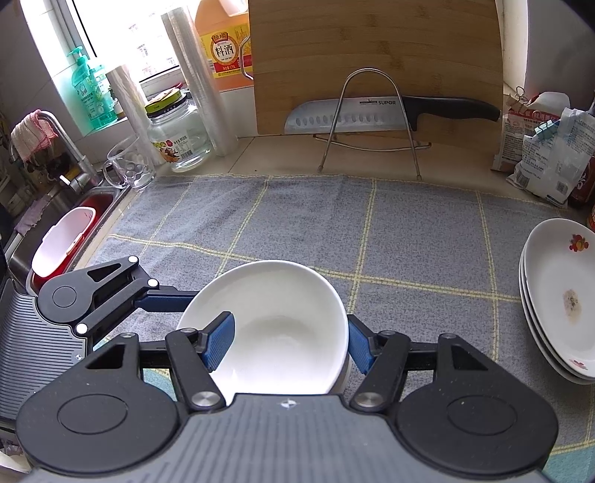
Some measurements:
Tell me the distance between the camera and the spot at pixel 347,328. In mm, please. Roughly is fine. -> Along the camera's viewing axis, the spot at pixel 347,328 is 119 millimetres out.
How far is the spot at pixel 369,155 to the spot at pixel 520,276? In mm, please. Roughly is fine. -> From the spot at pixel 369,155 to the spot at pixel 520,276 it is 284 millimetres.
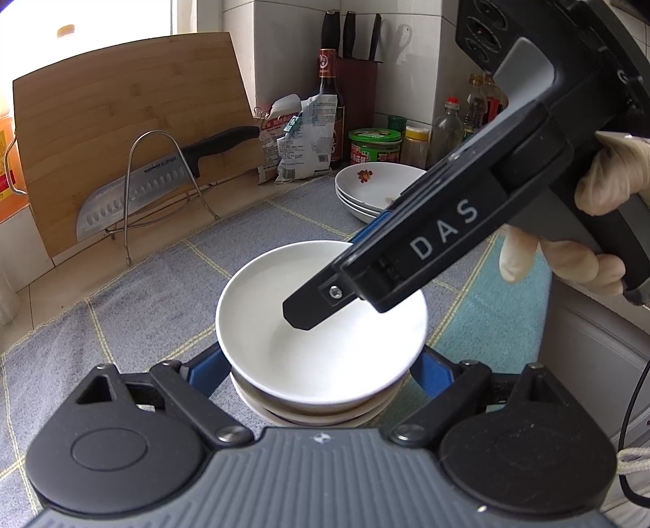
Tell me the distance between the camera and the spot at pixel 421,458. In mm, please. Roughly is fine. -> Along the camera's viewing axis, the spot at pixel 421,458 is 51 millimetres out.
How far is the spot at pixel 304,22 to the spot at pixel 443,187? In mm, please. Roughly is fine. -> From the spot at pixel 304,22 to the spot at pixel 443,187 it is 650 millimetres.
